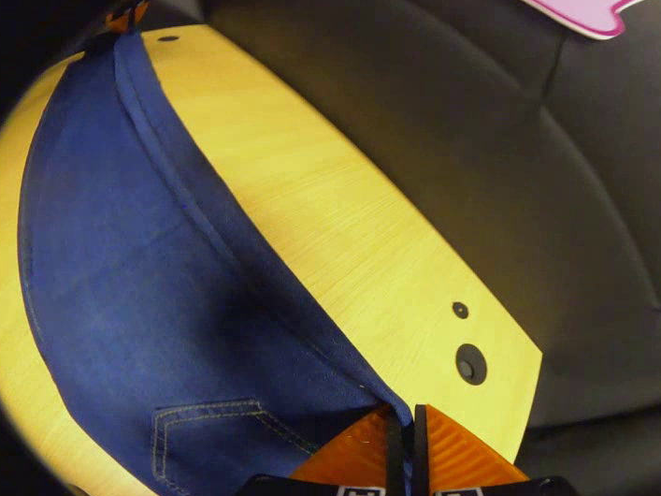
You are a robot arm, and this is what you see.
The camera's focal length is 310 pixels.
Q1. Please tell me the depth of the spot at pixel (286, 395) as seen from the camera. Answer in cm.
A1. 16.1

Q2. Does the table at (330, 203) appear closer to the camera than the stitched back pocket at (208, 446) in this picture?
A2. No.

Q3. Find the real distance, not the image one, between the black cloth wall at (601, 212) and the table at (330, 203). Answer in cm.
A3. 28.9

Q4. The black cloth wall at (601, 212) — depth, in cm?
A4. 21.1

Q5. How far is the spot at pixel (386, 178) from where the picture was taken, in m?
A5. 0.391

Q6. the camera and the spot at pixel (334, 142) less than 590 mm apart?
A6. Yes.

